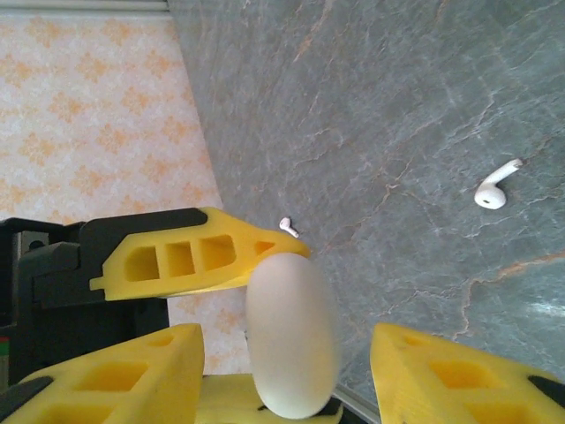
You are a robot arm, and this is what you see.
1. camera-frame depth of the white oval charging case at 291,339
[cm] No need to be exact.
Around 9 cm.
